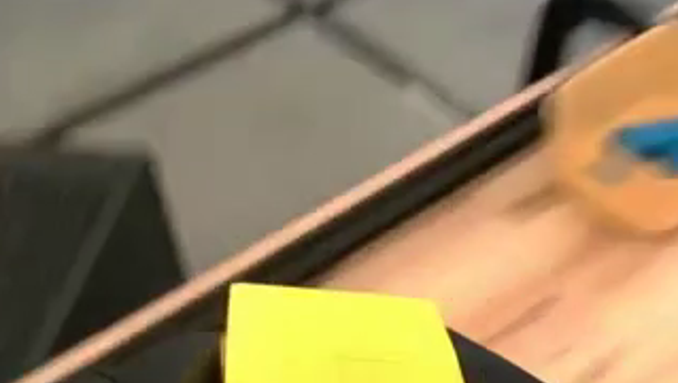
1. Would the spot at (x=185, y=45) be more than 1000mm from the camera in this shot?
Yes.
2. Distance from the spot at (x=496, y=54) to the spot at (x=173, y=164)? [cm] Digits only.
94
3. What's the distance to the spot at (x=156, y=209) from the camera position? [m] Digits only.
0.93
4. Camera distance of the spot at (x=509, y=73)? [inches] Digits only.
76
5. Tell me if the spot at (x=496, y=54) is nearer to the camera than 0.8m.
No.
